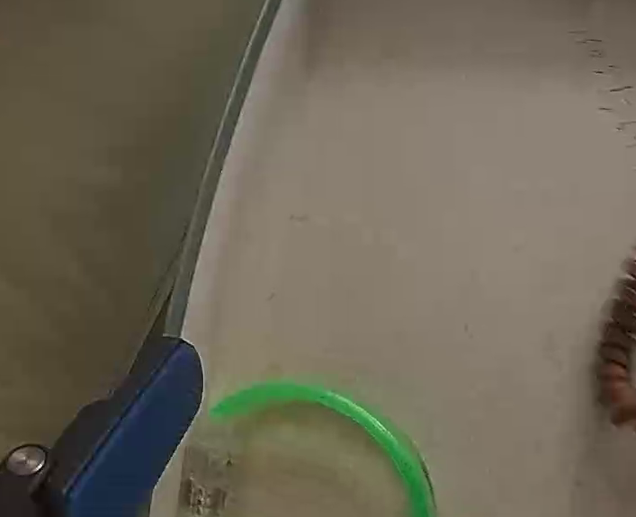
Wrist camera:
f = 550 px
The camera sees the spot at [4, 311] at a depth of 13.3in.
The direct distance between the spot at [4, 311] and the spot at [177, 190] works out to 5.9in.
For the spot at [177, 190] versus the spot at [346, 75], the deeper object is the spot at [177, 190].
